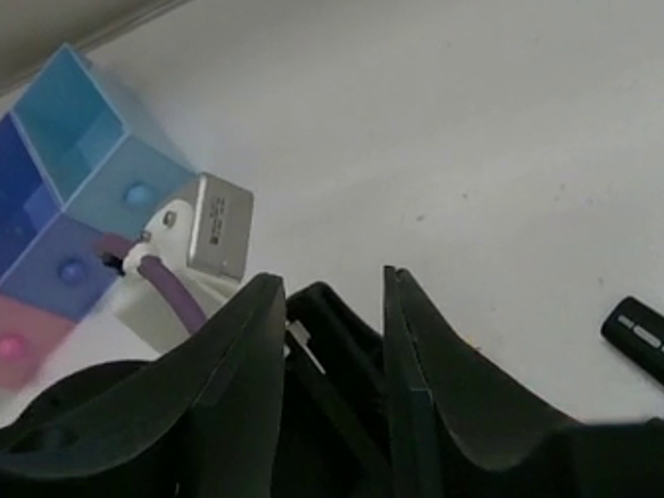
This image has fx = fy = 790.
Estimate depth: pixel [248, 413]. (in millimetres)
109 mm
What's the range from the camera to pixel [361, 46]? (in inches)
21.6 in
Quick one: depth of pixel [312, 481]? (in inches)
11.0 in
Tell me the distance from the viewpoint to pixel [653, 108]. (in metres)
0.404 m
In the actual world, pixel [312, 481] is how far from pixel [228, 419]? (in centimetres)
19.6 cm
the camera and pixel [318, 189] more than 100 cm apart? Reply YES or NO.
NO
